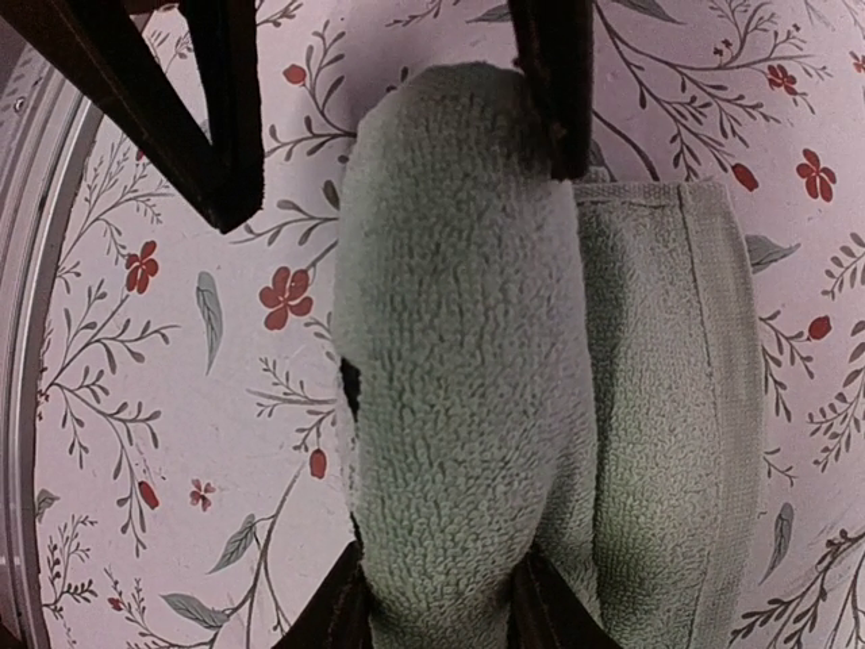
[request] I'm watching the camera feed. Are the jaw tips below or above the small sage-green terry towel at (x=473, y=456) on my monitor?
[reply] below
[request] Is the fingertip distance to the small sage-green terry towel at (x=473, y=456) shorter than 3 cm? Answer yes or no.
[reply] no
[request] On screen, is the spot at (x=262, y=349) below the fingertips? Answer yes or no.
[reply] no
